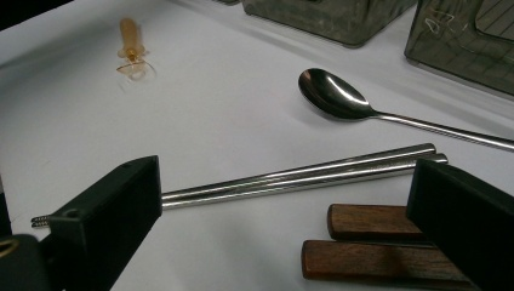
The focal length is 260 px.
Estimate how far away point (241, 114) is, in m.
0.190
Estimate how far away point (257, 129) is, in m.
0.177
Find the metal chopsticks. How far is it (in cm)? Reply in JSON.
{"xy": [303, 176], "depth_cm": 14.5}
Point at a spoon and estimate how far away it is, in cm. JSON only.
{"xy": [330, 92], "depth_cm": 16.6}
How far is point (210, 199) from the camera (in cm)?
14.8
